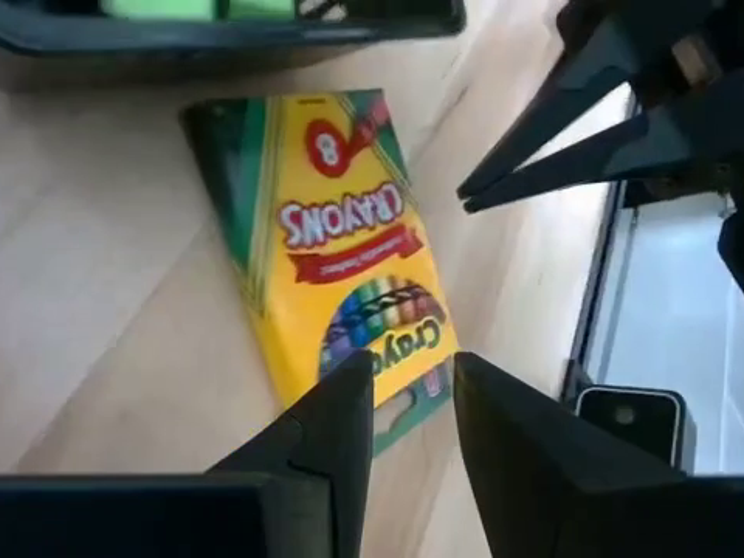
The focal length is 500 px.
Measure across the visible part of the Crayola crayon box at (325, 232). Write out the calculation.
True size ≈ 11.5 cm
Opposite edges: (278, 96), (396, 437)
Size in pixels = √((396 - 278)² + (437 - 96)²) = 361 px
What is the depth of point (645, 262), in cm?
242.4
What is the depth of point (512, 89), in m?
0.25
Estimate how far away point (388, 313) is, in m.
0.16
